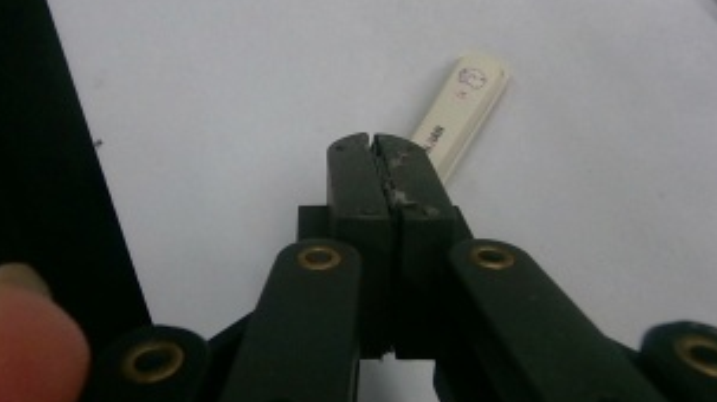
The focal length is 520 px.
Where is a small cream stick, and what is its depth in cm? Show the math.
Pixel: (462, 105)
Opposite edges: (436, 99), (480, 127)
Size in the image = √((480 - 436)² + (127 - 99)²) = 52 px
True size ≈ 1.4 cm
Depth = focal length × true size / size in the image = 520 × 1.4 / 52 = 14.0 cm
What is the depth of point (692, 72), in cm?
14.0
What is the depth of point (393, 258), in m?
0.082
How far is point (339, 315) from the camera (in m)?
0.062
